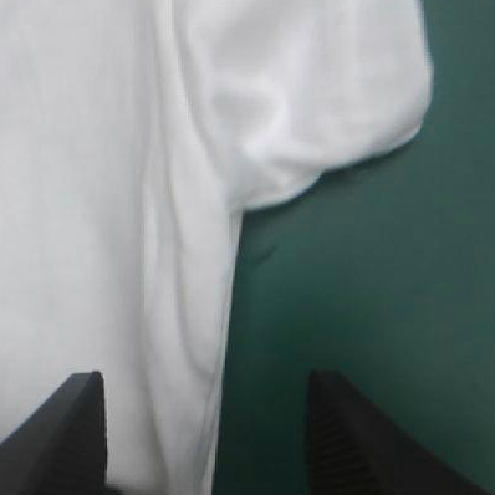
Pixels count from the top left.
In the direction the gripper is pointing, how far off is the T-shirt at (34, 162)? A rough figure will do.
about 7cm
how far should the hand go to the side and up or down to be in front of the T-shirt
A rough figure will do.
left 5cm / up 4cm
